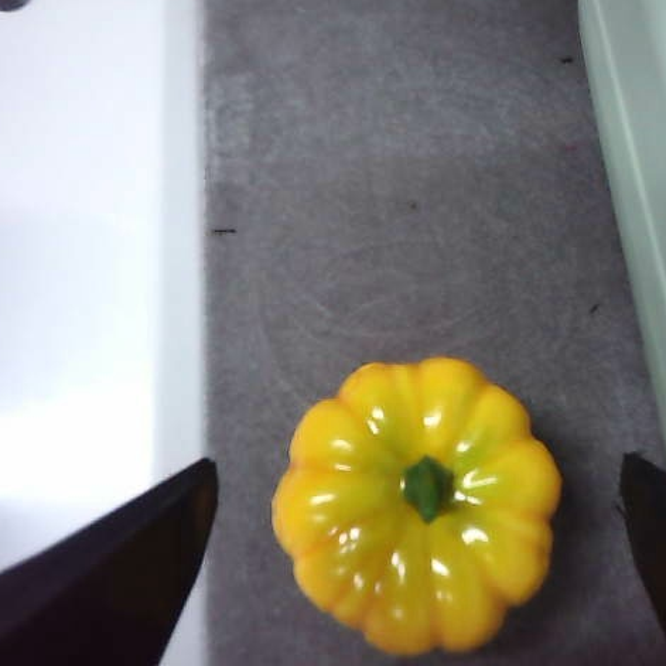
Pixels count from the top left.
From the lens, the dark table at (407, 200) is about 25 centimetres away.
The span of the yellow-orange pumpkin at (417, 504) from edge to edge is 7 centimetres.
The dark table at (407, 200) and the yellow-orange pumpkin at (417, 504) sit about 13 centimetres from each other.
